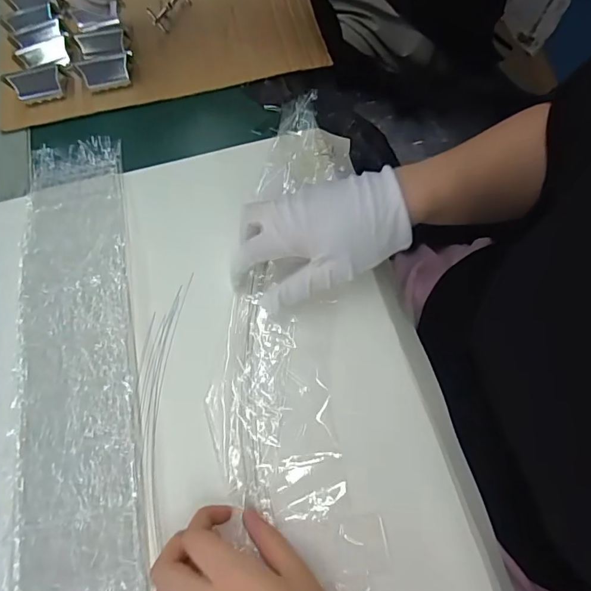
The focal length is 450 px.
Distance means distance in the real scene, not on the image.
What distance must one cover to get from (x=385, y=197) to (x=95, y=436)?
0.29 m

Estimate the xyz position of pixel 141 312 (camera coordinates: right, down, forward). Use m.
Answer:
(-0.135, 0.014, 0.389)

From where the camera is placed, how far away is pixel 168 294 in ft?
1.32

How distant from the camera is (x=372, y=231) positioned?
0.35 metres

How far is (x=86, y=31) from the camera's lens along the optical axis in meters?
0.52

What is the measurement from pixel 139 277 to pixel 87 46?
1.012ft

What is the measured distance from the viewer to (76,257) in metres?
0.41

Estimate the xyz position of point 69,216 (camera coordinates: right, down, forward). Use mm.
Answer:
(-218, -76, 428)

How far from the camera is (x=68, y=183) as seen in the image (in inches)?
17.60

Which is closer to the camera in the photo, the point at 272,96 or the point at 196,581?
the point at 196,581

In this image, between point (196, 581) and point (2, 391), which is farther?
point (2, 391)

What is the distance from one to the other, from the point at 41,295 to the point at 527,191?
428 millimetres

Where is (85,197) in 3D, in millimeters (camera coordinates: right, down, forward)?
(-207, -97, 439)

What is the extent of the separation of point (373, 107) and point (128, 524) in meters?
0.68

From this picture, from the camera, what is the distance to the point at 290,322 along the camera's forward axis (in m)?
0.38

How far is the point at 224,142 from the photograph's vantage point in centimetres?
46.9

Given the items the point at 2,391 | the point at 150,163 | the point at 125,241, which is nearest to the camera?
the point at 2,391

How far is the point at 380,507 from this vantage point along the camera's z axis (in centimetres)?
32.9

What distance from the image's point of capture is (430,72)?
2.362ft

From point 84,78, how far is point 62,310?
0.900 feet

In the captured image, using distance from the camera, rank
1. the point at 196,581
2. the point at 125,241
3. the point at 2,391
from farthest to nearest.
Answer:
the point at 125,241, the point at 2,391, the point at 196,581

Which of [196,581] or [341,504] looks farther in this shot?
[341,504]

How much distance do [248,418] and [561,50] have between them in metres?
2.28
